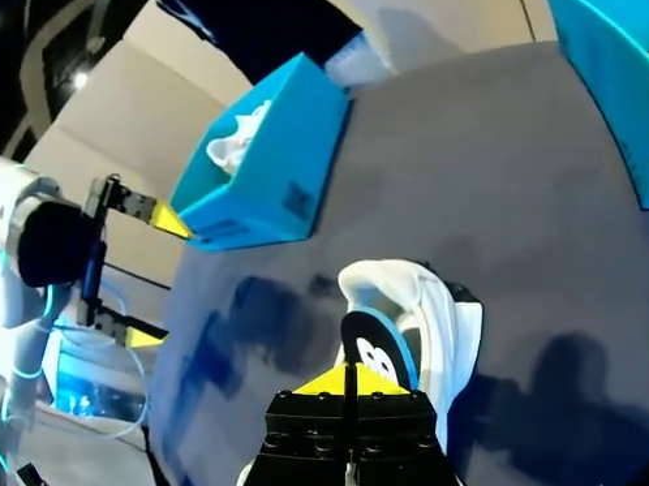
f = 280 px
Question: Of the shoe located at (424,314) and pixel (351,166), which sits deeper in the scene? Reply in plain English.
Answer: Pixel (351,166) is further away.

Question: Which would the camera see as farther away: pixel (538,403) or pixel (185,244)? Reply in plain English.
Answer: Pixel (185,244).

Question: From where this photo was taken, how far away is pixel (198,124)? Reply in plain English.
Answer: Pixel (198,124) sits about 181.9 cm away.

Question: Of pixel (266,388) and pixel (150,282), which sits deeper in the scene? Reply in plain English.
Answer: Pixel (150,282) sits farther back.

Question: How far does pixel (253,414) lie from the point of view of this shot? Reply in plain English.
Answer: About 32.5 cm.

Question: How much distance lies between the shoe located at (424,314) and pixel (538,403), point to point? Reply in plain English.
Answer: Estimated: 13.4 cm.

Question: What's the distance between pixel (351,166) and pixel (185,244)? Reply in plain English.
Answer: That's roughly 63.1 cm.

